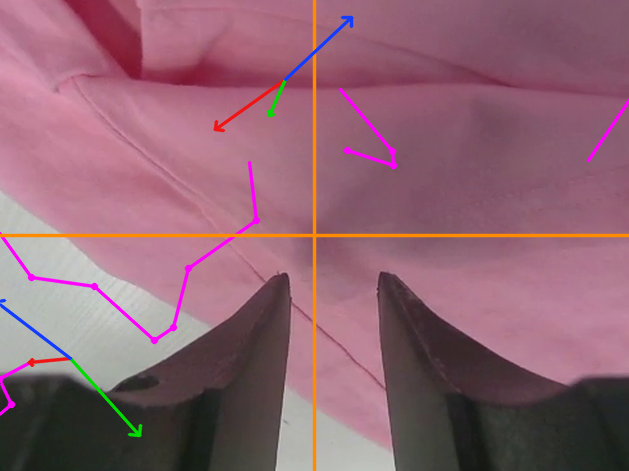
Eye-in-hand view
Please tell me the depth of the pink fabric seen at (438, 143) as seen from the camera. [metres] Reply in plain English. The pink fabric seen at (438, 143) is at a depth of 0.139 m.
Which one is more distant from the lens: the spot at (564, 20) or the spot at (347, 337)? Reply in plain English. Of the spot at (564, 20) and the spot at (347, 337), the camera is farther from the spot at (347, 337).
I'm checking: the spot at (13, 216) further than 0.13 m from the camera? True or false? true
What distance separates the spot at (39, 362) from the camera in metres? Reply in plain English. The spot at (39, 362) lies at roughly 0.299 m from the camera.
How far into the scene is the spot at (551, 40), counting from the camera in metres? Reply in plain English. By my estimate, the spot at (551, 40) is 0.120 m from the camera.
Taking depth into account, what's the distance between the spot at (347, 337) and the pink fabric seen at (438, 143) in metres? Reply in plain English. Taking depth into account, the spot at (347, 337) and the pink fabric seen at (438, 143) are 0.098 m apart.
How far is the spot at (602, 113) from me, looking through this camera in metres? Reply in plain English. The distance between the lens and the spot at (602, 113) is 0.125 m.
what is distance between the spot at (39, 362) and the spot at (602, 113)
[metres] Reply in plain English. Going straight from the spot at (39, 362) to the spot at (602, 113) covers 0.313 m.
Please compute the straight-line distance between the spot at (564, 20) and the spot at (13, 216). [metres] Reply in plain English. The straight-line distance between the spot at (564, 20) and the spot at (13, 216) is 0.221 m.
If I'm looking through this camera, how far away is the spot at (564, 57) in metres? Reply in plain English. The spot at (564, 57) appears at a camera distance of 0.122 m.
